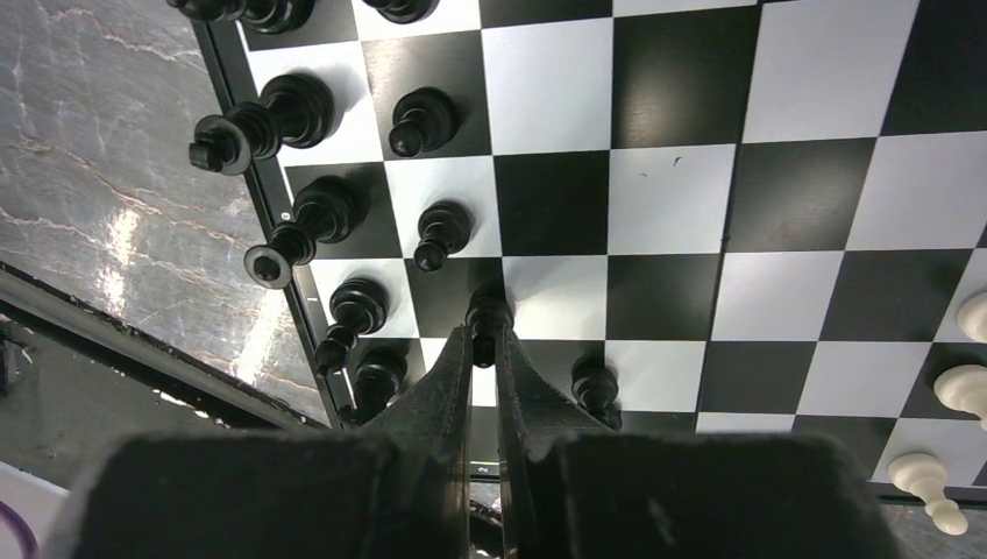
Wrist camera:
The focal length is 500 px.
Question: Moving sideways, through which edge could the black-and-white checked chessboard at pixel [710, 163] leave the frame only after the longer trip: left or right?
Answer: Left

Question: To centre the black-and-white checked chessboard at pixel [710, 163], which direction would be productive to pan, right or left?
Answer: Right

